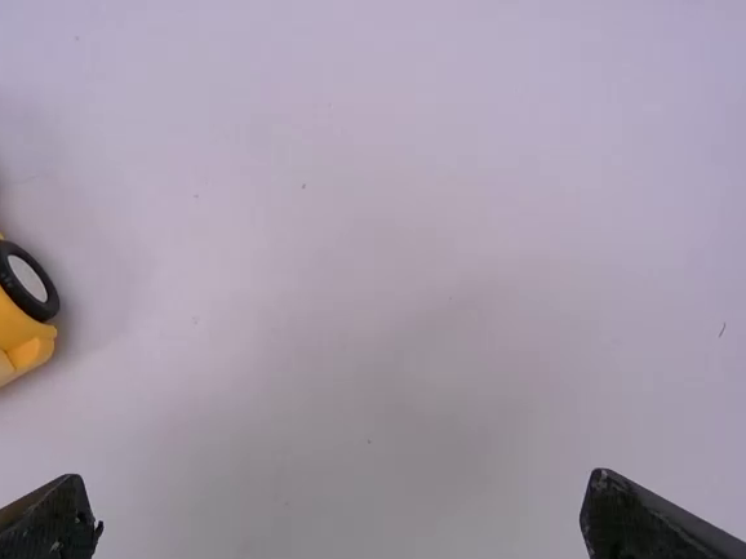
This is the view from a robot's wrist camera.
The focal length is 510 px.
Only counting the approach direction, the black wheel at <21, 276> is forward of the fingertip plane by 64 mm.
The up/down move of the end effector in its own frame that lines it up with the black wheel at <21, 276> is 20 mm up.
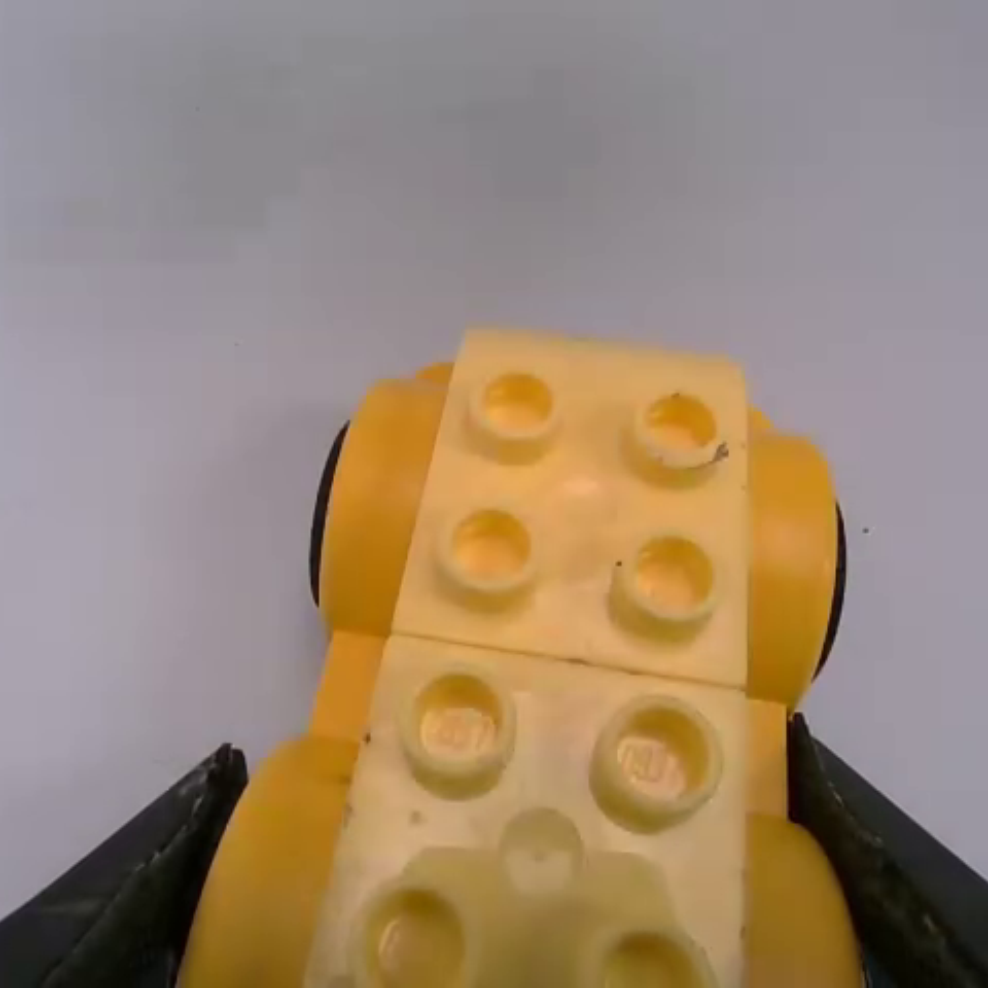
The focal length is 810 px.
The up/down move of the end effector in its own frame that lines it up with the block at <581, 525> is 38 mm up.
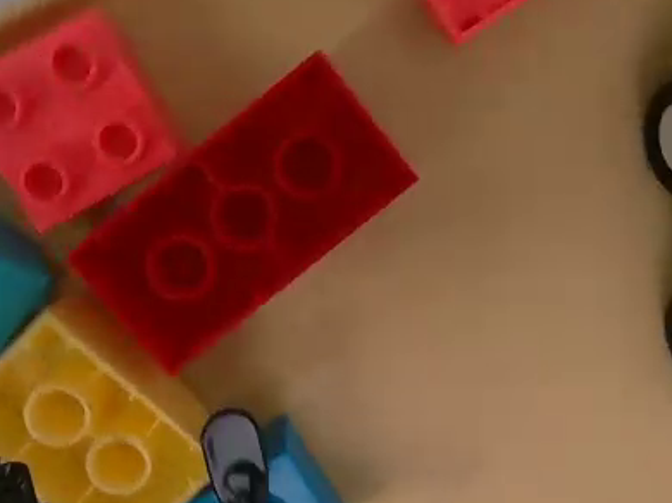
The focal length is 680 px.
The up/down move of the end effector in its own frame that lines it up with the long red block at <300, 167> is 28 mm up.
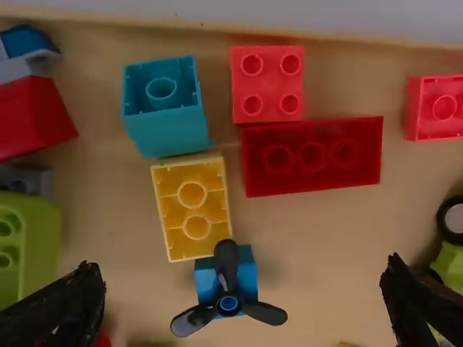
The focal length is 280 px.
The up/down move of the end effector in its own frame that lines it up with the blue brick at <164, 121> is 42 mm up.
